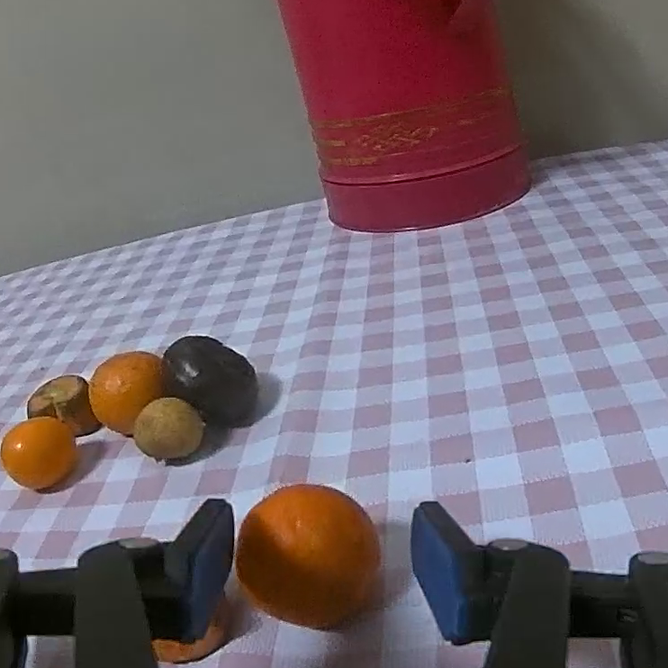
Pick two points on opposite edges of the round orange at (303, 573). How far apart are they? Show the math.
True size: about 3.5 cm
Opposite edges: (291, 622), (325, 487)
Apparent size = sqrt((325 - 291)^2 + (622 - 487)^2) = 139 px
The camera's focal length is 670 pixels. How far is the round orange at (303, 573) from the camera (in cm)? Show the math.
Distance from the camera = focal length * true size / apparent size = 670 * 3.5 / 139 = 16.9 cm
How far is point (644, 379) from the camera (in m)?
0.23
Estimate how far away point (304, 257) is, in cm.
42.7
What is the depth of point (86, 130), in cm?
56.4
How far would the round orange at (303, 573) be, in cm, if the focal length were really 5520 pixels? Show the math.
Distance from the camera = focal length * true size / apparent size = 5520 * 3.5 / 139 = 139.0 cm
